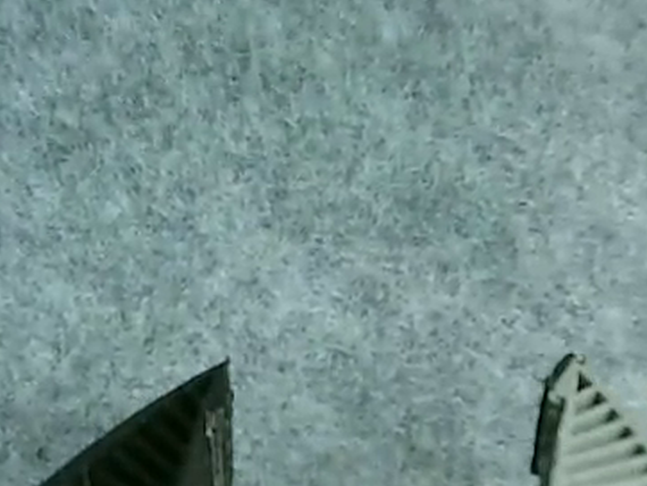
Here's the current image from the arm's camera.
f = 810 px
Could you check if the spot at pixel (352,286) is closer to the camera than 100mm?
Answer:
no
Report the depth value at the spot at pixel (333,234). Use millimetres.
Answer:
140mm
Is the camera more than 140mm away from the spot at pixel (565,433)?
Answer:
no
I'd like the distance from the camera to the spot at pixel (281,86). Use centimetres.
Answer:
13.5cm
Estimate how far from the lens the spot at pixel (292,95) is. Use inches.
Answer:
5.3in
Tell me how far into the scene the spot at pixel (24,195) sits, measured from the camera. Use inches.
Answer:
5.4in
